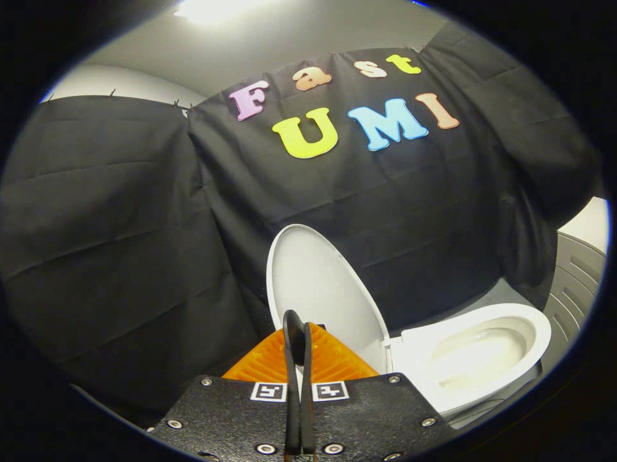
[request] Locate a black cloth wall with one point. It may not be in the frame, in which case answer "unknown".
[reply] [138, 224]
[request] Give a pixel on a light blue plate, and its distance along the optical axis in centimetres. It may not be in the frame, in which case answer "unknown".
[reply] unknown
